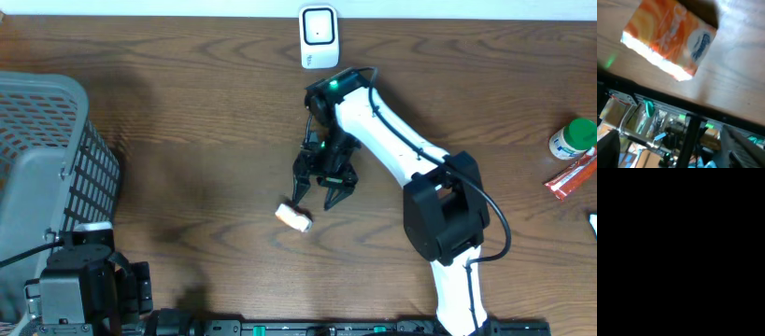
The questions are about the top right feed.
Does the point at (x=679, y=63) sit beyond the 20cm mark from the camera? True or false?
False.
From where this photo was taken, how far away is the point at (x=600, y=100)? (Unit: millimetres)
352mm.
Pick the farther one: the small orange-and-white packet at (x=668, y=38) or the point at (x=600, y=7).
The point at (x=600, y=7).
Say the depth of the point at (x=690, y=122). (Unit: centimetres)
34.5cm.
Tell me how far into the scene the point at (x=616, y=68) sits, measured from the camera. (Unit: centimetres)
30.1cm.
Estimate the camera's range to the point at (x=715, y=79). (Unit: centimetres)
22.0cm.
